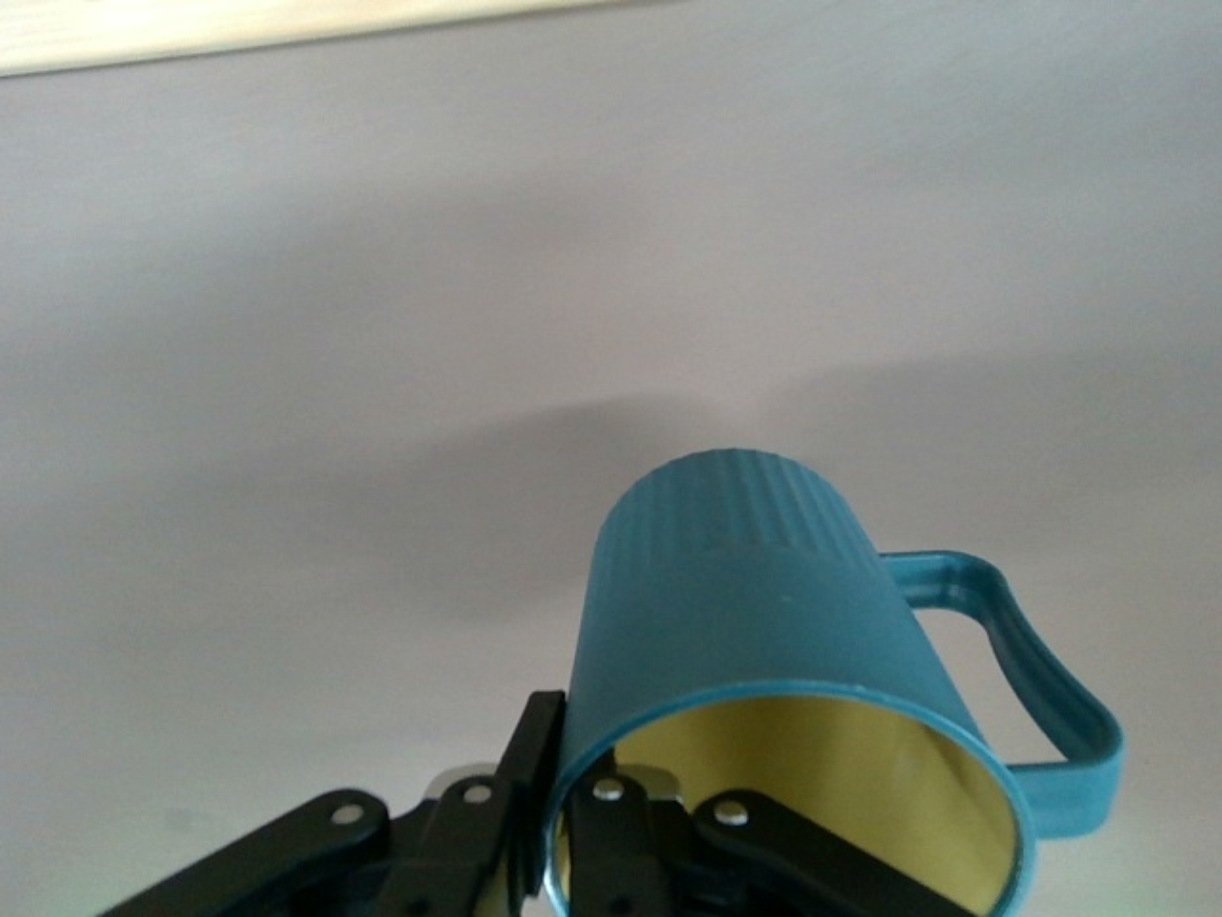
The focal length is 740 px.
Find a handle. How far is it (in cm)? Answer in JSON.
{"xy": [1072, 791], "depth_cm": 13.4}
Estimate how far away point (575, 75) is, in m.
0.24
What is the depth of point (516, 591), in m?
0.32
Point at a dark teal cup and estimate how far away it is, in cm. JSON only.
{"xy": [757, 654], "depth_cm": 11.9}
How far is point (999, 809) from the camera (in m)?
0.13
